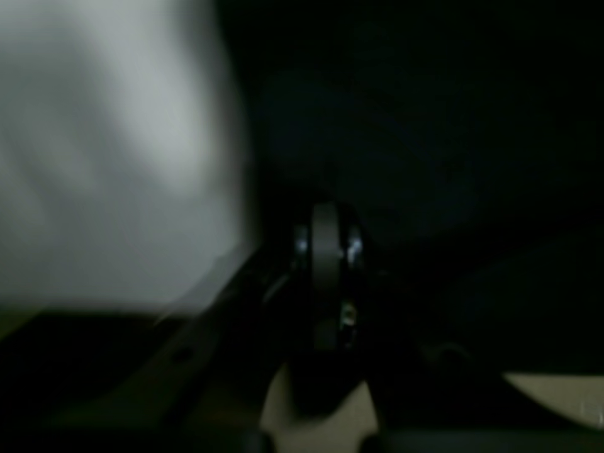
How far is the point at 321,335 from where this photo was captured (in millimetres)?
104

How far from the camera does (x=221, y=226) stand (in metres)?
0.150

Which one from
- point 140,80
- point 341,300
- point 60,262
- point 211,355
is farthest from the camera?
point 60,262

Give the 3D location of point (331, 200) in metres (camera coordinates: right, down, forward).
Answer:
(0.011, -0.010, 0.129)

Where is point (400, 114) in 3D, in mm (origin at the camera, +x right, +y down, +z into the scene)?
(32, -37, 111)

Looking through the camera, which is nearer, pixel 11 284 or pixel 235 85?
pixel 235 85

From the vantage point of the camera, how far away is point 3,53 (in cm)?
15.6

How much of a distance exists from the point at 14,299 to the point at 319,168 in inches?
8.68

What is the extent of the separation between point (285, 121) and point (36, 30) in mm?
114

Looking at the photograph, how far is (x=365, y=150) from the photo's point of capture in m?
0.118

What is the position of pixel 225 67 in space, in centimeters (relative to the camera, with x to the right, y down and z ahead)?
(-2.7, -5.7, 12.4)

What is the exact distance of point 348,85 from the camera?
112 millimetres

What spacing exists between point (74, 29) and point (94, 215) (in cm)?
8.0

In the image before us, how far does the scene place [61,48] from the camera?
14.5cm

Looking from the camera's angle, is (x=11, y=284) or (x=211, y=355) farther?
(x=11, y=284)

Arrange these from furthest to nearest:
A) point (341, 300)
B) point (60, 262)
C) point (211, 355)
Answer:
1. point (60, 262)
2. point (341, 300)
3. point (211, 355)

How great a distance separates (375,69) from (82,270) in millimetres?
180

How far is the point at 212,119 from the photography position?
0.435ft

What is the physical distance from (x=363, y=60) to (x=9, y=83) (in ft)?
0.530

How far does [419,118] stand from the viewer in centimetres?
10.9

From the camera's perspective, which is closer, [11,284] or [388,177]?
[388,177]

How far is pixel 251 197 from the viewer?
0.140m

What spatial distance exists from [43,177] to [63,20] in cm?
7.5
